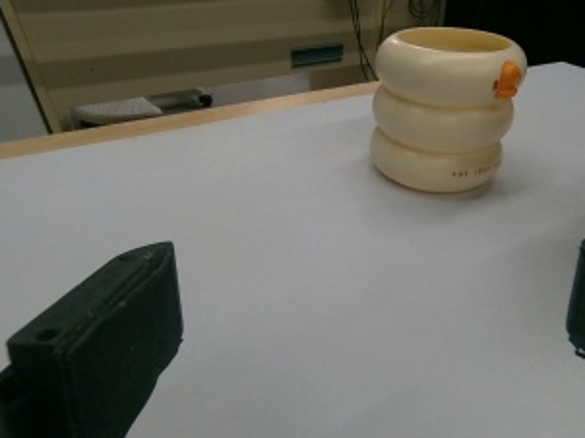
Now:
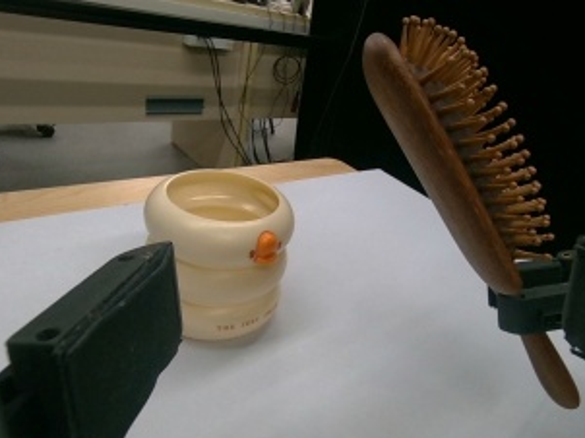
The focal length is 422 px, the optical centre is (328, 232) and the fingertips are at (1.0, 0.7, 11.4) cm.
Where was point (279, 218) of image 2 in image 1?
[516, 53]
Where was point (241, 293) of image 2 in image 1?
[476, 136]
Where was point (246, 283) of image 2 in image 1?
[483, 126]
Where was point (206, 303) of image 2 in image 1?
[438, 148]
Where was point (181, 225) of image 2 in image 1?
[418, 62]
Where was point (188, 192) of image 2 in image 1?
[418, 39]
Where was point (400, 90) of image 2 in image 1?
out of view
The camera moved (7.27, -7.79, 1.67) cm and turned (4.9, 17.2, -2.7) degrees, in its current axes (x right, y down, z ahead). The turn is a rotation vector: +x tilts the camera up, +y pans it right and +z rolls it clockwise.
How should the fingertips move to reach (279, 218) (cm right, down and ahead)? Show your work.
Match in image 1: (516, 53)
Lens distortion: small
Without the rotation = (516, 53) rotated by (-4.9, -17.2, 2.7) degrees = (382, 112)
Parallax in y = 112 - 218 = -106 px
Pixels from centre = 112 - 232 = -120 px
Depth = (focal length * move down - pixels from centre * move ahead) / parallax = (422 * (-7.79) - (-120) * 1.67) / (-106) = (-3287.38 - (-200.4)) / (-106) = -3086.98 / (-106) = 29.1 cm
Right of the camera = (x - centre x) * depth / focal length = (279 - 328) * 29.1 / 422 = -3.4 cm
Down from the camera = (y - centre y) * depth / focal length = (218 - 232) * 29.1 / 422 = -1.0 cm
Offset = (right, down, depth) - fingertips = (-3.4, -1.0, 29.1) - (1.0, 0.7, 11.4) = (-4.4, -1.7, 17.7) cm
Between the fingers? no
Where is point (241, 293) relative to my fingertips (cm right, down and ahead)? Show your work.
Match in image 1: (476, 136)
Lens distortion: small
Without the rotation = (476, 136) rotated by (-4.9, -17.2, 2.7) degrees = (346, 182)
Parallax in y = 182 - 293 = -111 px
Pixels from centre = 182 - 232 = -50 px
Depth = (focal length * move down - pixels from centre * move ahead) / parallax = (422 * (-7.79) - (-50) * 1.67) / (-111) = (-3287.38 - (-83.5)) / (-111) = -3203.88 / (-111) = 28.9 cm
Right of the camera = (x - centre x) * depth / focal length = (241 - 328) * 28.9 / 422 = -6.0 cm
Down from the camera = (y - centre y) * depth / focal length = (293 - 232) * 28.9 / 422 = 4.2 cm
Offset = (right, down, depth) - fingertips = (-6.0, 4.2, 28.9) - (1.0, 0.7, 11.4) = (-7.0, 3.5, 17.5) cm
Between the fingers? no
